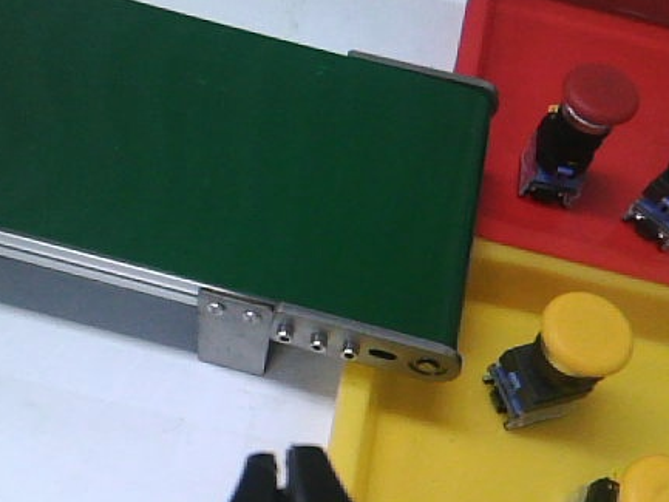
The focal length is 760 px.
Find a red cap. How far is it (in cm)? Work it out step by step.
Location: (600, 94)
Edges: (566, 77), (635, 112)
Size in the image = sqrt((635 - 566)**2 + (112 - 77)**2) = 77 px
Physical size ~ 3.7 cm
Depth = focal length * physical size / size in the image = 760 * 3.7 / 77 = 36.5 cm
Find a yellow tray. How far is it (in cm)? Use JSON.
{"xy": [462, 493], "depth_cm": 35.1}
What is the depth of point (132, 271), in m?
0.318
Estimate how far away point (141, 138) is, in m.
0.347
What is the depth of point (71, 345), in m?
0.371
